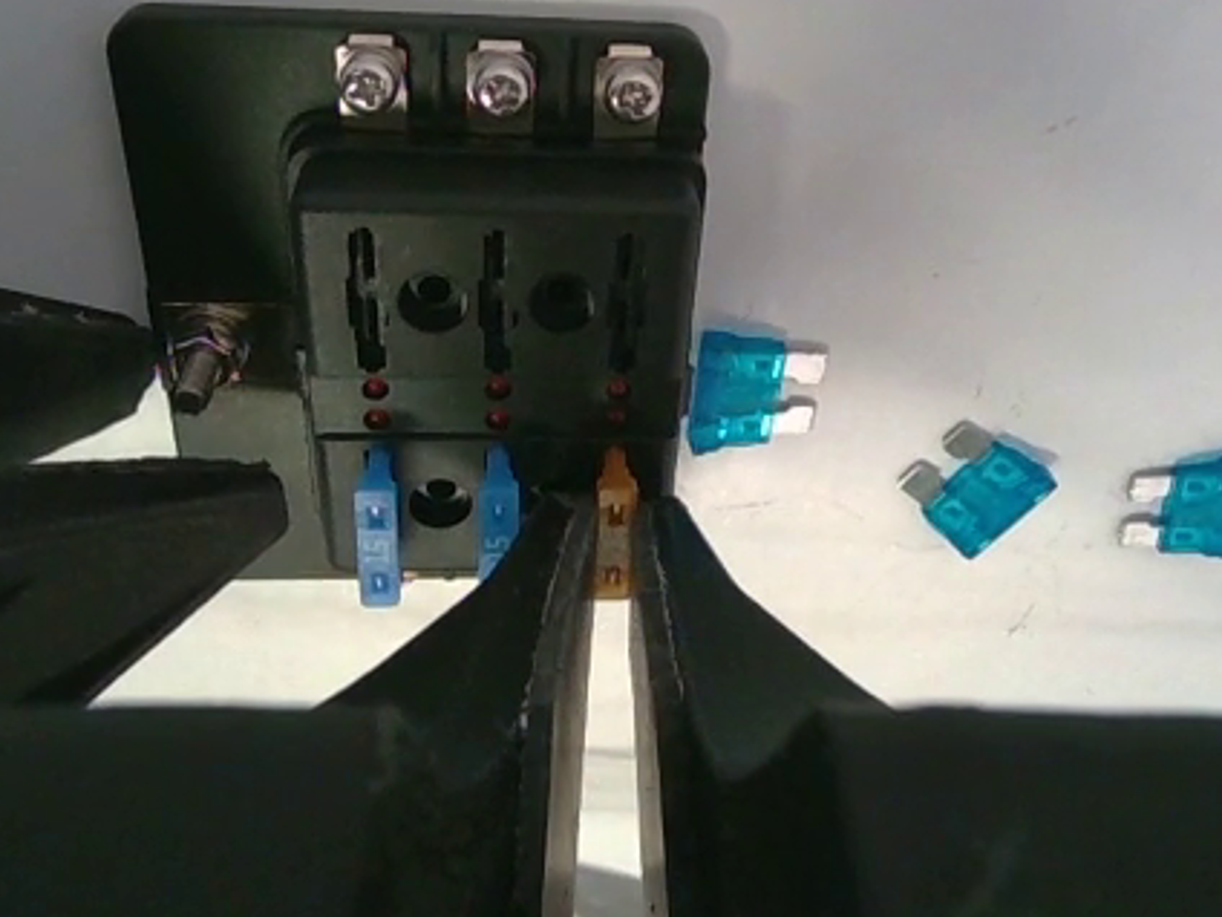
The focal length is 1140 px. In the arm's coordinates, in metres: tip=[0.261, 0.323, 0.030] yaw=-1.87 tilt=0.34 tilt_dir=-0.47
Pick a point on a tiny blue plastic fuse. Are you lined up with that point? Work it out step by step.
Tiny blue plastic fuse: pixel (497, 480)
Going straight down, the gripper lands at: (583, 427)
Offset right in the picture ~ -0.011 m
Offset up in the picture ~ 0.008 m, after correcting for the viewing angle (in raw pixels, the point is below the landing spot)
Picture right, in the arm's axes = (cos(yaw), sin(yaw)) = (cos(-1.87), sin(-1.87)) = (-0.295, -0.956)
Picture up, in the arm's axes = (-sin(yaw), cos(yaw)) = (0.956, -0.295)
Move = offset right * picture right + offset up * picture up = -0.011 * (-0.295, -0.956) + 0.008 * (0.956, -0.295) = (0.011, 0.008) m
New position = tip + move = (0.261, 0.323) + (0.011, 0.008) = (0.272, 0.331) m
Length of the move = sqrt(0.011**2 + 0.008**2) = 0.014 m
Lined up (within 0.02 m)? 0.014 < 0.02, so yes
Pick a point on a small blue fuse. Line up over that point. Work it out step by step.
Small blue fuse: pixel (742, 370)
Going straight down, the gripper lands at: (583, 427)
Offset right in the picture ~ 0.023 m
Offset up in the picture ~ 0.011 m
Picture right, in the arm's axes = (cos(yaw), sin(yaw)) = (cos(-1.87), sin(-1.87)) = (-0.295, -0.956)
Picture up, in the arm's axes = (-sin(yaw), cos(yaw)) = (0.956, -0.295)
Move = offset right * picture right + offset up * picture up = 0.023 * (-0.295, -0.956) + 0.011 * (0.956, -0.295) = (0.004, -0.025) m
New position = tip + move = (0.261, 0.323) + (0.004, -0.025) = (0.265, 0.298) m
Length of the move = sqrt(0.004**2 + (-0.025)**2) = 0.025 m
Already lined up (within 0.02 m)? 0.025 >= 0.02, so no
